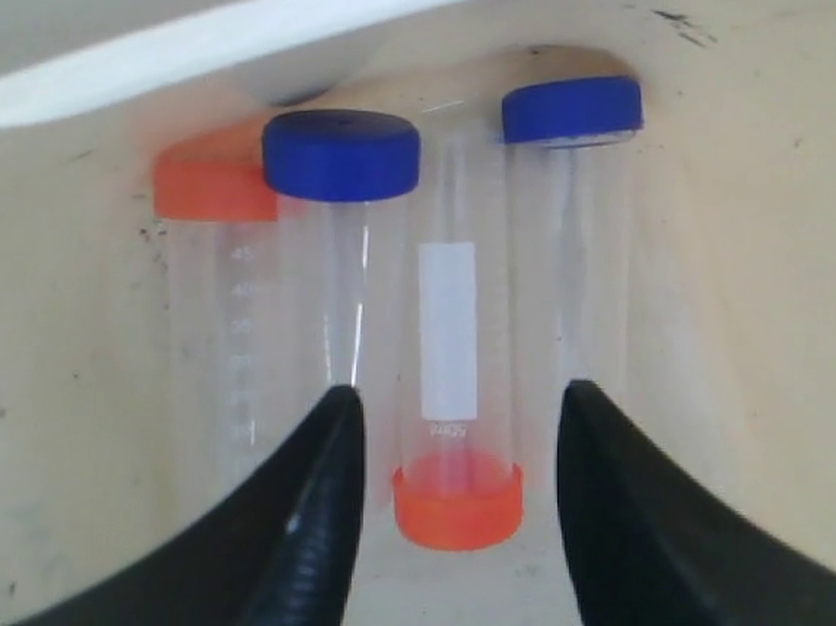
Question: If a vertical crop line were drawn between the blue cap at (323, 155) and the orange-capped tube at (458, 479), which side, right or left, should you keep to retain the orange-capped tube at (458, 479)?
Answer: Right

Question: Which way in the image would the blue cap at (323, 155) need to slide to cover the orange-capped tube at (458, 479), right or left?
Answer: Right

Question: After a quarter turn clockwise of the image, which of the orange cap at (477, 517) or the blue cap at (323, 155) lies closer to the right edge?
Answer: The blue cap

